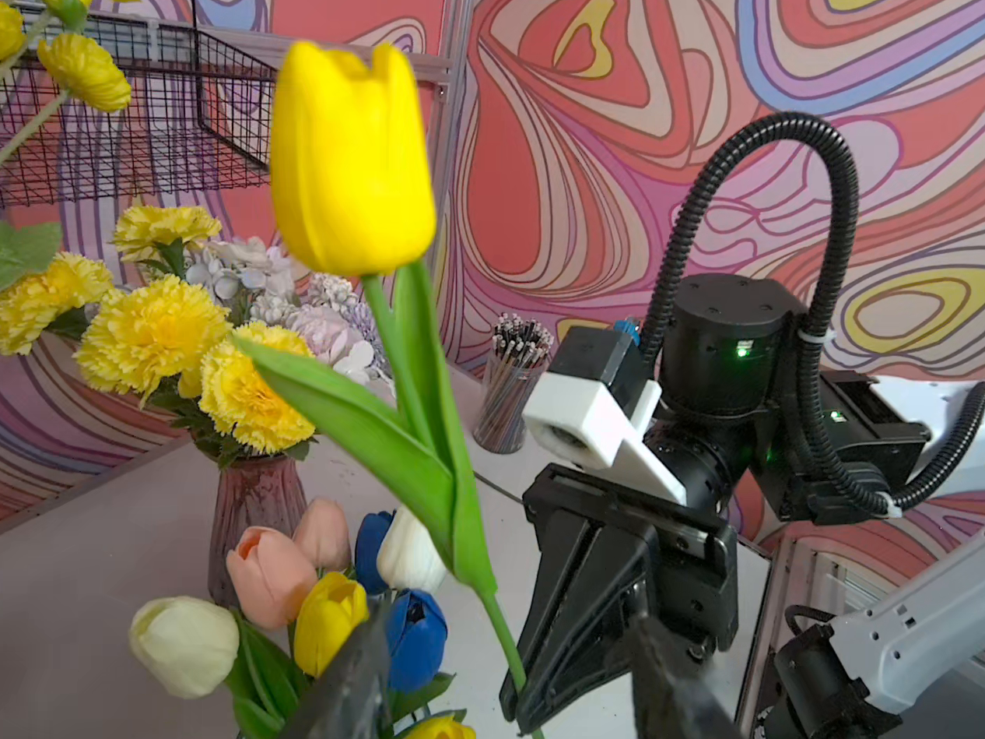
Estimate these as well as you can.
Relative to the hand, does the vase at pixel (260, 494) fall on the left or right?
left
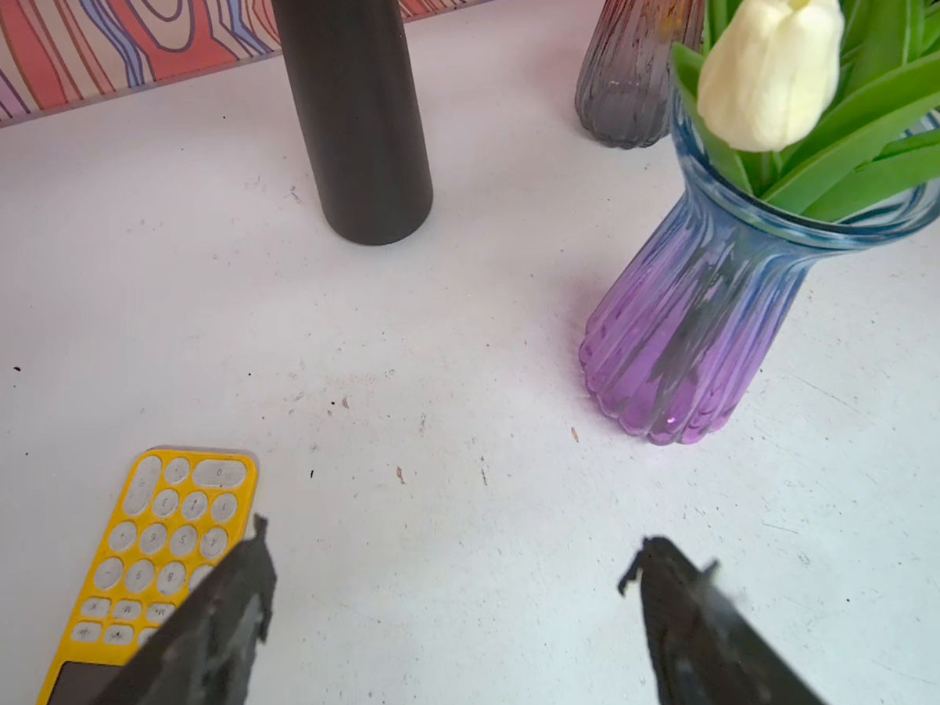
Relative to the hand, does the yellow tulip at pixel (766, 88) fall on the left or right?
right
